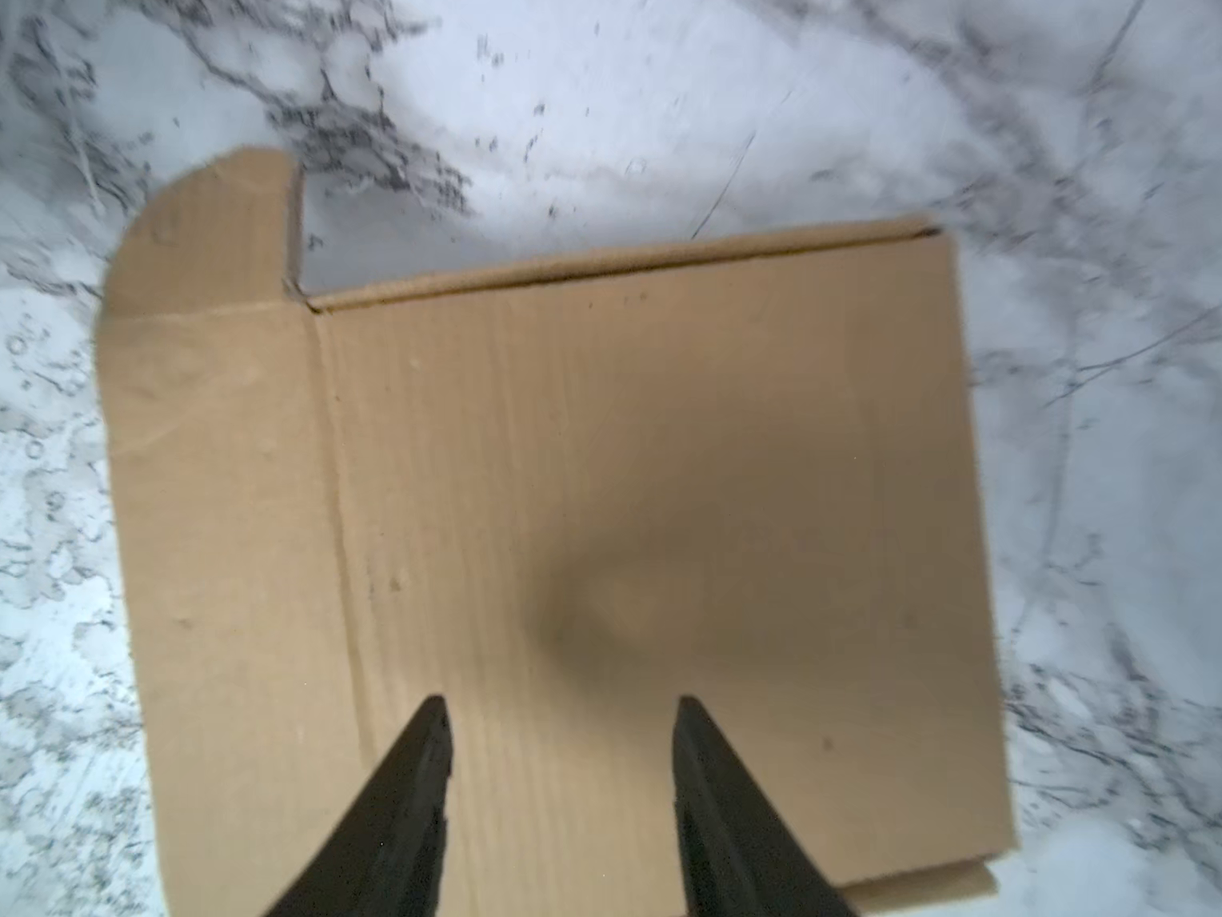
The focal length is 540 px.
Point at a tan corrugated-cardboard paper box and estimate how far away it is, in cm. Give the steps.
Pixel: (569, 463)
Edges: (121, 568), (976, 480)
Apparent span = sqrt((976 - 121)**2 + (568 - 480)**2) = 860 px
Physical span ~ 20.2 cm
Depth = focal length * physical span / apparent span = 540 * 20.2 / 860 = 12.7 cm
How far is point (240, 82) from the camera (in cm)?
17.8
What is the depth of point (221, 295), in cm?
12.1
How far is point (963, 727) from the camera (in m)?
0.133
